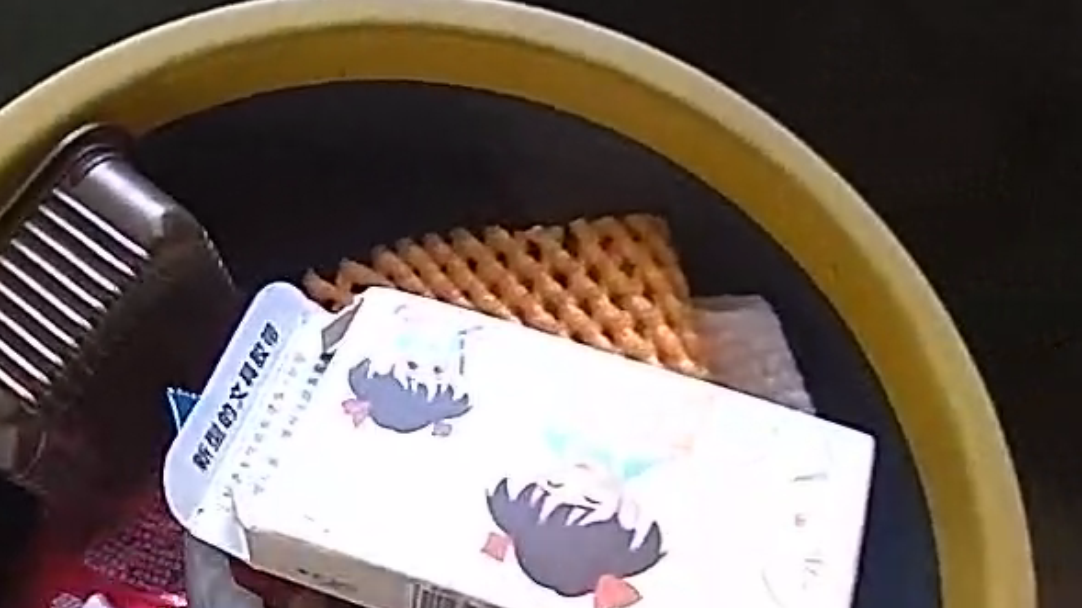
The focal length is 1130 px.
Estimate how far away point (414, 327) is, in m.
0.20
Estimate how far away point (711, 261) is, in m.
0.23
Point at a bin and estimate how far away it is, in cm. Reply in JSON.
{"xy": [318, 127], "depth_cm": 22.4}
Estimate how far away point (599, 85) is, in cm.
21.6
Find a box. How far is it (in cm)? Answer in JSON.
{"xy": [574, 509], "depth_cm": 18.4}
